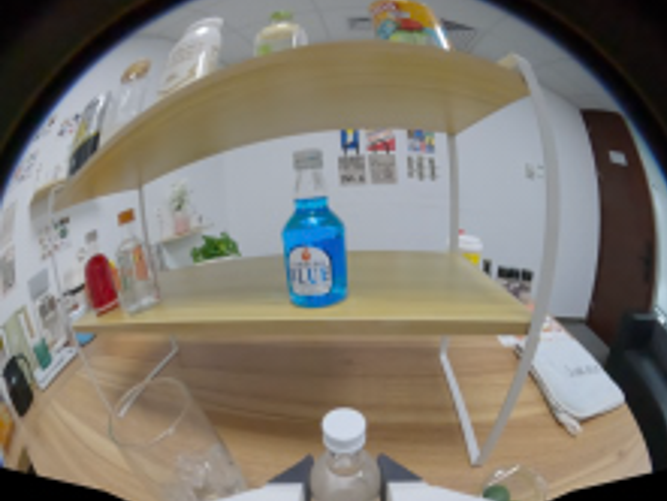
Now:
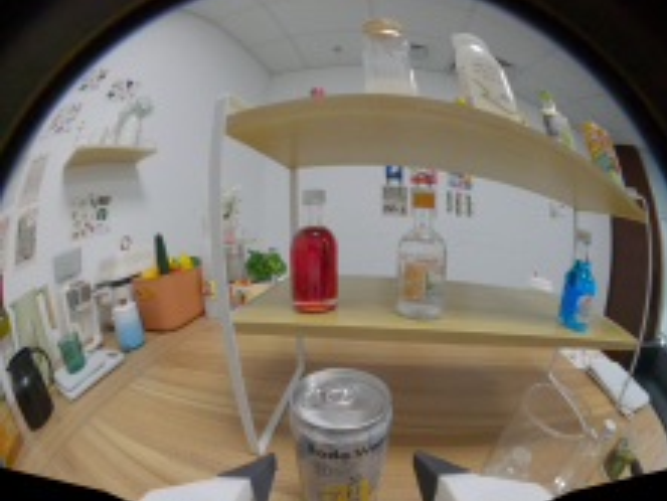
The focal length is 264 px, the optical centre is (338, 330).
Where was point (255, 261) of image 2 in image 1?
[207, 246]
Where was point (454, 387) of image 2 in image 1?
[292, 368]
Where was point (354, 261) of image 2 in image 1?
hidden
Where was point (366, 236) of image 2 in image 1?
hidden
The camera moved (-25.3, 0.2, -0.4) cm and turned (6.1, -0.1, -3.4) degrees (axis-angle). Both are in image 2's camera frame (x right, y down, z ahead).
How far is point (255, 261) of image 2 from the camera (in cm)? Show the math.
In image 1: (207, 246)
Lens distortion: too large to triangulate
Depth by eye: about 134.0 cm
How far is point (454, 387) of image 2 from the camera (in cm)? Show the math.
In image 1: (292, 368)
Lens distortion: too large to triangulate
Depth by eye: about 37.9 cm
